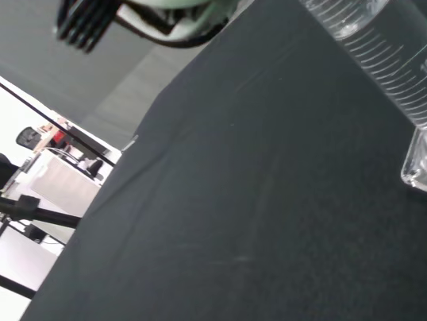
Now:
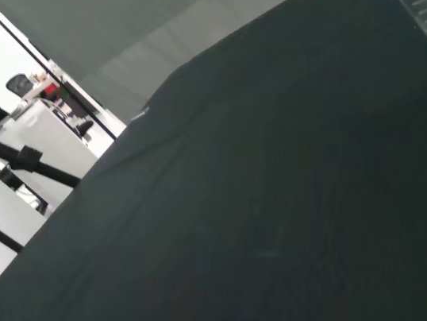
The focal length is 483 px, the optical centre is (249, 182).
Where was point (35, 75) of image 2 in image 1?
[42, 126]
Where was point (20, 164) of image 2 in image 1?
[19, 214]
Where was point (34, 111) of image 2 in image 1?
[43, 161]
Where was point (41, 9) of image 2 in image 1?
[31, 61]
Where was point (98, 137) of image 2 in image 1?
hidden
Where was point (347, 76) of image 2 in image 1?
[309, 64]
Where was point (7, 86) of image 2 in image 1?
[17, 141]
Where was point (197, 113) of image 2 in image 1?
[178, 131]
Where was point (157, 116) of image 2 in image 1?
[145, 142]
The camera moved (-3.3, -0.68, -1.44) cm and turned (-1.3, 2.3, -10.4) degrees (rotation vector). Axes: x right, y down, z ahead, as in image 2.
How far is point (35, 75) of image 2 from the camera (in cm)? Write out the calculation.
Same point in image 1: (42, 126)
Lens distortion: small
Corrected for the turn = (42, 126) rotated by (1.3, -2.3, 10.4) degrees = (33, 75)
Shift in x = 33 − 35 = -2 px, too small to triangulate
Depth ≈ 585.6 cm
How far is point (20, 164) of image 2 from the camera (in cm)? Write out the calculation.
Same point in image 1: (19, 214)
Lens distortion: small
Corrected for the turn = (19, 214) rotated by (1.3, -2.3, 10.4) degrees = (-6, 159)
Shift in x = -6 − 20 = -26 px
Pixels from centre = -6 − 249 = -255 px
Depth = (focal length × move right − pixels from centre × move ahead) / shift = (483 × (-3.3) − (-255) × (-1.44)) / (-26) = (-1593.9 − 367.2) / (-26) = -1961.1 / (-26) = 75.4 cm
